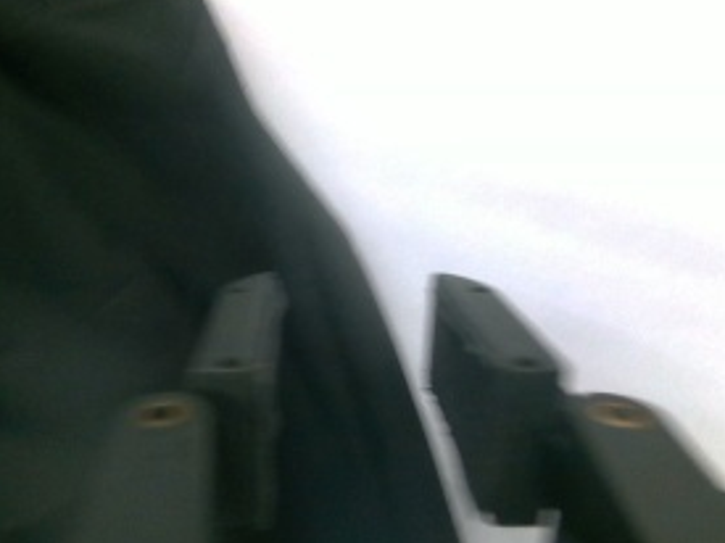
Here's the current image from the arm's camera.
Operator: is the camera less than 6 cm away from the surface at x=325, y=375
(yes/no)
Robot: no
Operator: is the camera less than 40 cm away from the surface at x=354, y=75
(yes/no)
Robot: yes
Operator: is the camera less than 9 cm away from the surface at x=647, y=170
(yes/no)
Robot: no
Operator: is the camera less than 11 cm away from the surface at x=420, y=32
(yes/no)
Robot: no
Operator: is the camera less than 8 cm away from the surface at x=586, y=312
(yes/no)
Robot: no
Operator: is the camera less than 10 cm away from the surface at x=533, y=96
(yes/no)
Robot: no
